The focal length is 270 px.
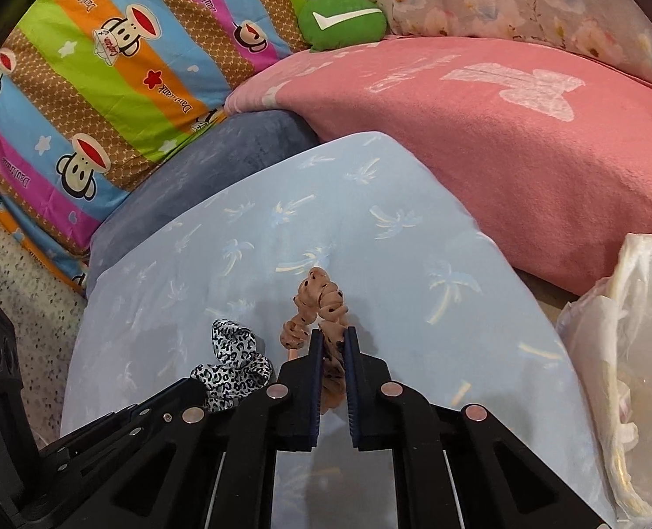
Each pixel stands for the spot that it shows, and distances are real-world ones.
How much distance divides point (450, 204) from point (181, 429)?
24.9 cm

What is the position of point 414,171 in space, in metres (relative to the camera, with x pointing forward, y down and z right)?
(0.273, -0.102, 0.095)

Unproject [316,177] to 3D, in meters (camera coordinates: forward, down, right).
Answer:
(0.322, -0.106, -0.012)

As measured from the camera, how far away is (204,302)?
0.836 feet

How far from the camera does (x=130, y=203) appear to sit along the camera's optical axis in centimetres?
67.8

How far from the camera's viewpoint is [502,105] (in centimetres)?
23.0

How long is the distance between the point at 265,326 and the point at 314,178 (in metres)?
0.193

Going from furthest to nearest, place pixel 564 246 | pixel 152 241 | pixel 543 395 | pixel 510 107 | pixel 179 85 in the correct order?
pixel 179 85 → pixel 152 241 → pixel 564 246 → pixel 510 107 → pixel 543 395

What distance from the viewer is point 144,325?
0.896 ft

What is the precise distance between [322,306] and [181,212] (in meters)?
0.547

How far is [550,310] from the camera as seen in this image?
0.967 feet

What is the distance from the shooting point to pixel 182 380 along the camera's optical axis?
0.458 feet

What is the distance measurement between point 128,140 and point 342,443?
0.966 m

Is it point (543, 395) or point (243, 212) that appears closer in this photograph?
point (543, 395)

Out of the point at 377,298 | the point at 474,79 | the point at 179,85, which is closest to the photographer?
the point at 377,298

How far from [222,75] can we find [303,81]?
439 millimetres

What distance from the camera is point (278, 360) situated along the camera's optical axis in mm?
187

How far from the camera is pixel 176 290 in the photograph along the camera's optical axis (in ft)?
0.940

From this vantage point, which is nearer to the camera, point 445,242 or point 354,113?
point 445,242

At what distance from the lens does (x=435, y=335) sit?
0.160 meters

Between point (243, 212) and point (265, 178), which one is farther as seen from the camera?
point (265, 178)

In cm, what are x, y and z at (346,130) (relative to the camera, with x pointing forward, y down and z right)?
(48.3, -26.2, 3.8)

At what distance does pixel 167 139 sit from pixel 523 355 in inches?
40.69
